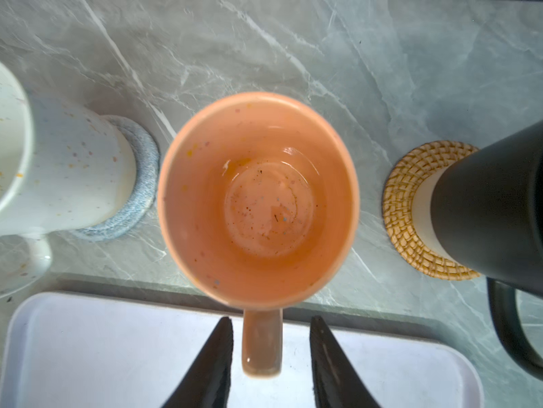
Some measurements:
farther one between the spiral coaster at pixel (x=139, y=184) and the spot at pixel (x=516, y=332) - The spiral coaster at pixel (x=139, y=184).
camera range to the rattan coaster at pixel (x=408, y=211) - 7.5 inches.
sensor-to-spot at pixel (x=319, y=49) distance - 8.2 inches.
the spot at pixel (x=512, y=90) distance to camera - 7.7 inches.
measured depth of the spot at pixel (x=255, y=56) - 8.3 inches.
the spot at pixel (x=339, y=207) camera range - 4.7 inches.
